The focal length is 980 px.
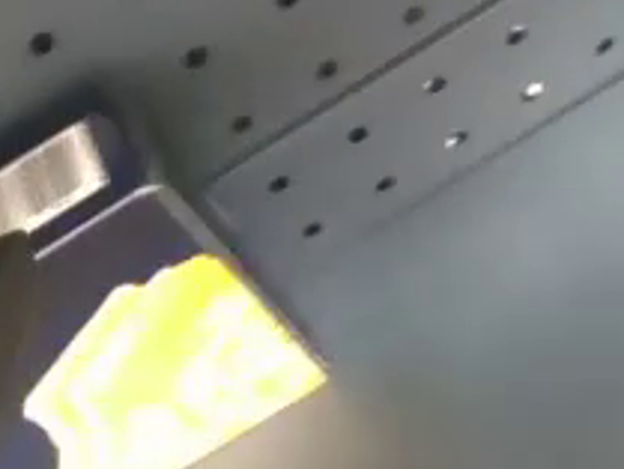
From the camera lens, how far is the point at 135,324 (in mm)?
223

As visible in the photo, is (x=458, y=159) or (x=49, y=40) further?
(x=458, y=159)

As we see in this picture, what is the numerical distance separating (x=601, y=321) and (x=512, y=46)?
79 millimetres

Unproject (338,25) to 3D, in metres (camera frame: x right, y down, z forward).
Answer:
(0.007, -0.050, 0.245)

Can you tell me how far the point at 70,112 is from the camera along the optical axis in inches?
8.96

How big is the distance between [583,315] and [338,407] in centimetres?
7.1

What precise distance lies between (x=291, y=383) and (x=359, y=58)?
0.290 ft

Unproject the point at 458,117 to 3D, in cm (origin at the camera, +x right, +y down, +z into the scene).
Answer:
(4.2, -3.3, 28.4)

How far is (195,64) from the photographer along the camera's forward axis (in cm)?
23.5

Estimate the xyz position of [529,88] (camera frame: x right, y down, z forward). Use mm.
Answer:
(64, -42, 291)

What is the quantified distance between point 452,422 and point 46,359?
0.11 meters

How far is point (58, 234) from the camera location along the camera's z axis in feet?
0.65

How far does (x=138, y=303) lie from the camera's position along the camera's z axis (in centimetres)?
21.8

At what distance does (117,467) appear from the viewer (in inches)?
10.20

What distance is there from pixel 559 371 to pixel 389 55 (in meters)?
0.09

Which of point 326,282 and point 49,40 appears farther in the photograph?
point 326,282

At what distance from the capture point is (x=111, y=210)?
7.80 inches

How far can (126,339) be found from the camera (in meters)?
0.23

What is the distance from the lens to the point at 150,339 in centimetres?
22.9

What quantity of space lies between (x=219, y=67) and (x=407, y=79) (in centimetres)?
5.5

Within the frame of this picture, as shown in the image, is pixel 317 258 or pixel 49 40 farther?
pixel 317 258
